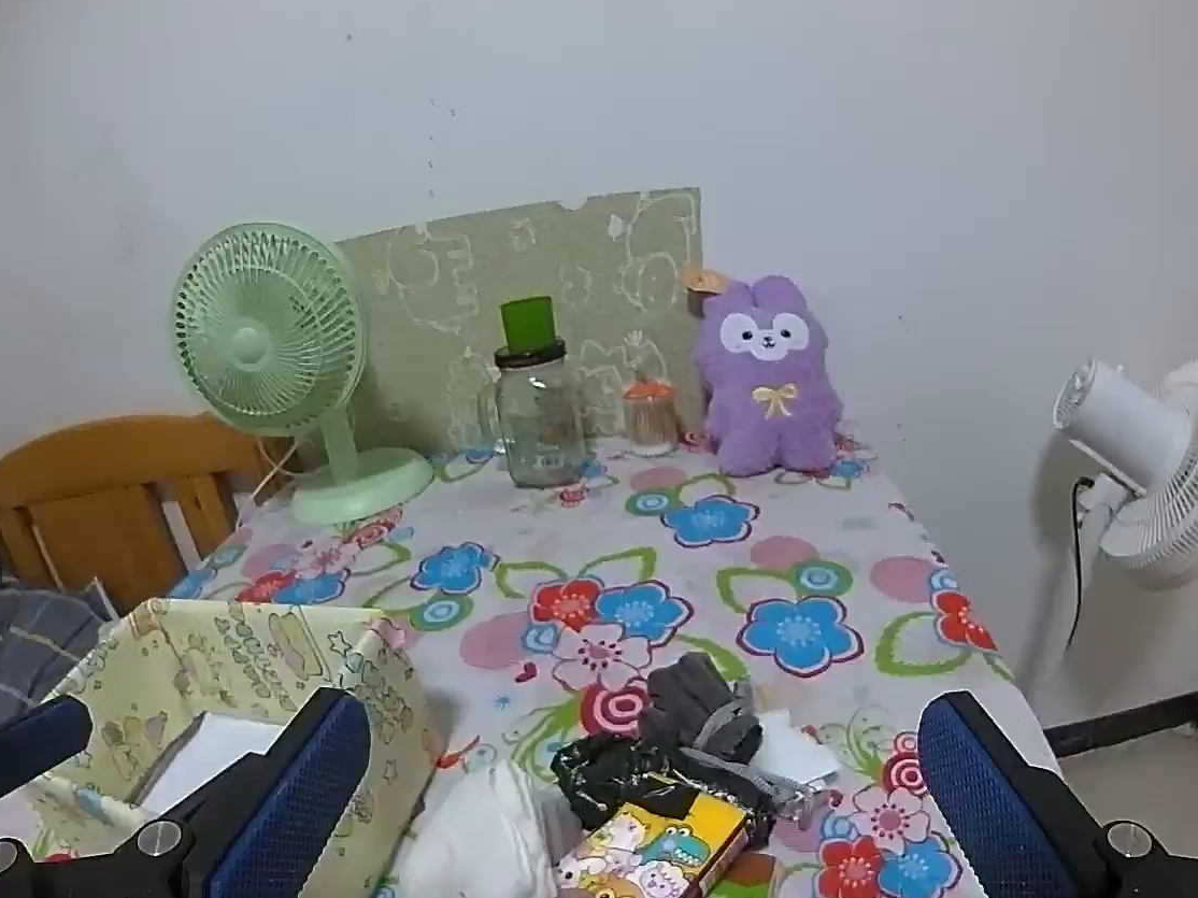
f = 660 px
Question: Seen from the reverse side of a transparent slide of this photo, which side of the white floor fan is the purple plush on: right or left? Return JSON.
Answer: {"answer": "right"}

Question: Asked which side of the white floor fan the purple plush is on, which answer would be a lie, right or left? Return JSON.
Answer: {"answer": "right"}

